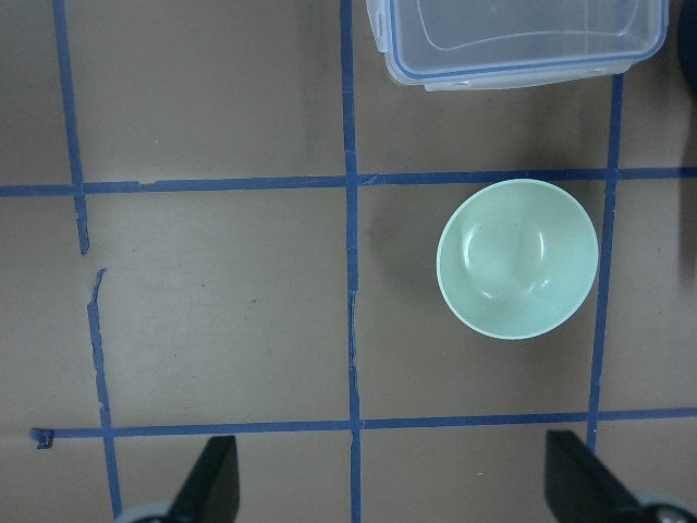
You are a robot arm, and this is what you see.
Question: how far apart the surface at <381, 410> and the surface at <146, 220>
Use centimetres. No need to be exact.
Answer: about 29 centimetres

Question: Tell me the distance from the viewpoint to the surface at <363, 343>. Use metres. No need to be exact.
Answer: about 0.49 metres

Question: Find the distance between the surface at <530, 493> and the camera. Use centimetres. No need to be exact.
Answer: about 52 centimetres

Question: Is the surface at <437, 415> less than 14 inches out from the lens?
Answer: no

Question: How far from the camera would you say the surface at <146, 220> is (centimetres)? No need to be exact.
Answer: about 46 centimetres

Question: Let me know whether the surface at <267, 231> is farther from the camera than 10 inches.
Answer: yes

